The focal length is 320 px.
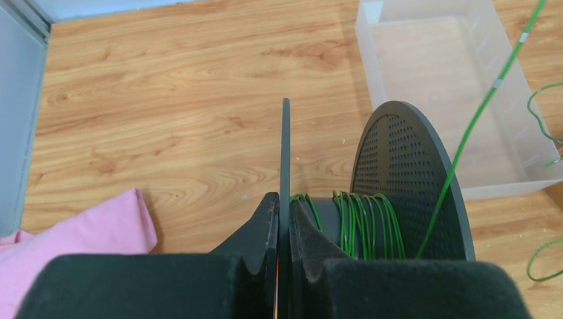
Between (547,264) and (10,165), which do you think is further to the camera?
(10,165)

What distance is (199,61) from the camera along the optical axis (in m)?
0.486

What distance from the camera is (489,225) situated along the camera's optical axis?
1.204 ft

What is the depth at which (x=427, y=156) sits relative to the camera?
138 millimetres

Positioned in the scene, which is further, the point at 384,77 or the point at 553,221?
the point at 384,77

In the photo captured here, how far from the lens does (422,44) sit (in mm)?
469

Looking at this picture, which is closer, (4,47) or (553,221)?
(553,221)

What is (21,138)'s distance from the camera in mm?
475

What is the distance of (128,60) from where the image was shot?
0.495 meters

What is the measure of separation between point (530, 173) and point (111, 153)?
533 millimetres

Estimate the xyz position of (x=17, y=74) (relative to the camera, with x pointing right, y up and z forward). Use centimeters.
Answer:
(-40.6, 13.0, 49.3)

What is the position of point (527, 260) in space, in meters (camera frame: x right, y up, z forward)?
(0.277, -0.113, 0.350)

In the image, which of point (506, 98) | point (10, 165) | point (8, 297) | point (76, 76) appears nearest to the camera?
point (8, 297)

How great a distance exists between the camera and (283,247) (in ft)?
0.343

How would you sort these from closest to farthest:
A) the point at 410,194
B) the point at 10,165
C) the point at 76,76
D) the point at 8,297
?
the point at 410,194 → the point at 8,297 → the point at 10,165 → the point at 76,76

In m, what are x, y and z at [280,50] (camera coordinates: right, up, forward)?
(-0.002, 0.165, 0.484)

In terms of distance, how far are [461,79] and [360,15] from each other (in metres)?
0.168

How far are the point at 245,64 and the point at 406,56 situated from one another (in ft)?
0.774

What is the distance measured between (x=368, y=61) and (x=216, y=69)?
0.718 ft

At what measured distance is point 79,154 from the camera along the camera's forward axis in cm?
43.8

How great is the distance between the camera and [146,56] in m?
0.496

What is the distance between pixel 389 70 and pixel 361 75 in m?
0.041

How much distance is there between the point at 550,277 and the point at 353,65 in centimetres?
35.0
